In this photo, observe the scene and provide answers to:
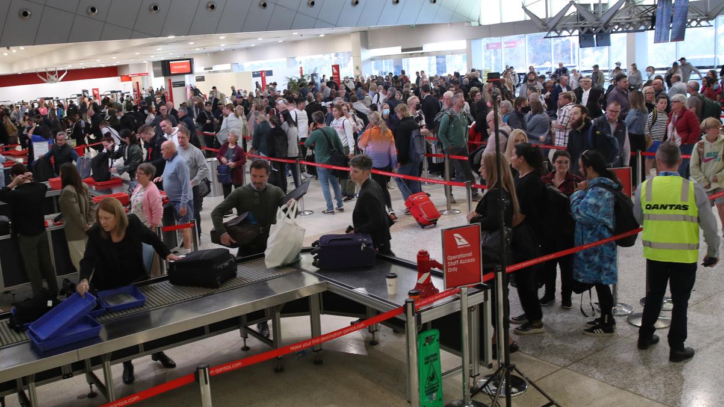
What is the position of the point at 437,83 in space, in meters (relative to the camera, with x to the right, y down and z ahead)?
(2.35, -3.77, 20.95)

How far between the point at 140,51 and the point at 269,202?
27399mm

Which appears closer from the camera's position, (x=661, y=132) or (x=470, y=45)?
(x=661, y=132)

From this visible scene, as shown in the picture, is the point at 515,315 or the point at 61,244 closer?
the point at 515,315

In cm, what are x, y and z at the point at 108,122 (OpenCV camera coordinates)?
(-603, -192, 1598)

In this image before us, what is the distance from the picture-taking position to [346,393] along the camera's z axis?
16.0 ft

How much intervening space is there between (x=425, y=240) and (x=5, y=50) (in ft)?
90.2

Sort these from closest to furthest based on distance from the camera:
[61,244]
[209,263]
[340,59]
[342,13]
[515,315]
[209,263] < [515,315] < [61,244] < [342,13] < [340,59]

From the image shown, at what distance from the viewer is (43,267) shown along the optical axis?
23.6 feet

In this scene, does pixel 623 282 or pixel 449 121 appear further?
pixel 449 121

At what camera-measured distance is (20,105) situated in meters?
41.6

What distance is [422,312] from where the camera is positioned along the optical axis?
4.17m

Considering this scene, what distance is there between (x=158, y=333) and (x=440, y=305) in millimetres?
1765

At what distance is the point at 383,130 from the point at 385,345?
15.2 ft

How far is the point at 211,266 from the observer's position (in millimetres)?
4850

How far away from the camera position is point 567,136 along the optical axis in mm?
9235

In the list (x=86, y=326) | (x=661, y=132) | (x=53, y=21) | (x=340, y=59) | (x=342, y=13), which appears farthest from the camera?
(x=340, y=59)

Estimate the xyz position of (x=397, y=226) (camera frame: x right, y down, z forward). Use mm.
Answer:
(510, 328, 9634)

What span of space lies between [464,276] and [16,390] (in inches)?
117

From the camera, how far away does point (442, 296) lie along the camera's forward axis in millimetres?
4331

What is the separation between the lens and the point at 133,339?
4029 mm

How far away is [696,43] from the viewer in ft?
80.5

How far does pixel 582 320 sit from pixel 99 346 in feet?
13.0
